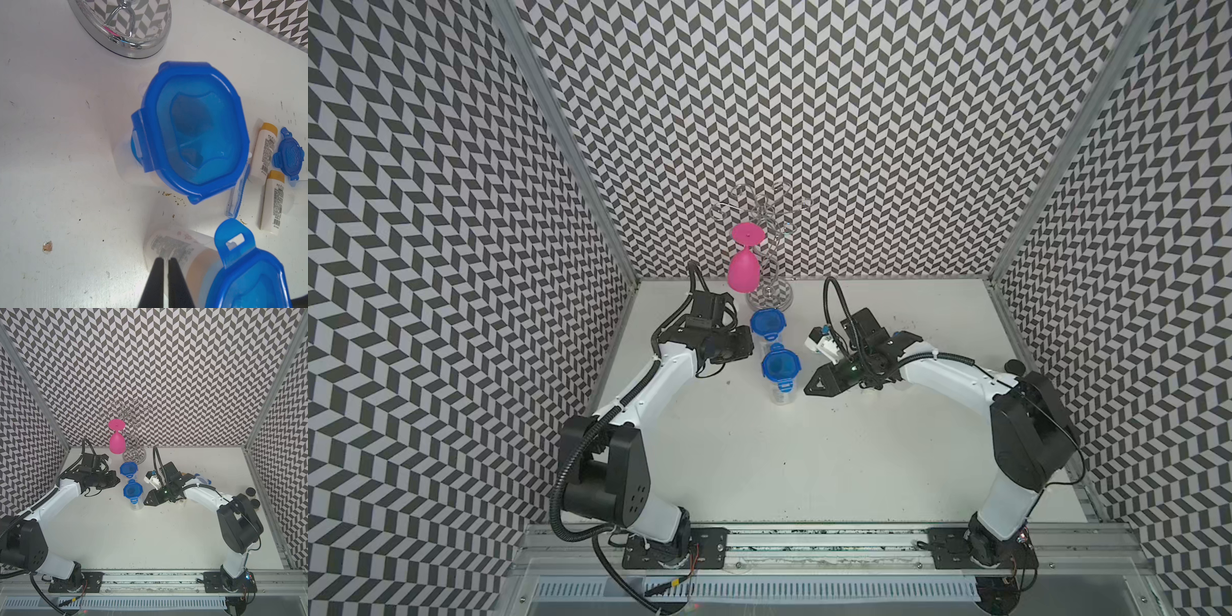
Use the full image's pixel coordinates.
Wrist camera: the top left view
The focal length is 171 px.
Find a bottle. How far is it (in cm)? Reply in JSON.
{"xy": [265, 149], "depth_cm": 33.7}
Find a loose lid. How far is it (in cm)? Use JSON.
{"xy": [288, 154], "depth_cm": 39.2}
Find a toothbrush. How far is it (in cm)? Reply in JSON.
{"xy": [237, 195], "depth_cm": 31.9}
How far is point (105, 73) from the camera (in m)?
0.238
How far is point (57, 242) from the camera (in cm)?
19.6
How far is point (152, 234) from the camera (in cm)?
24.4
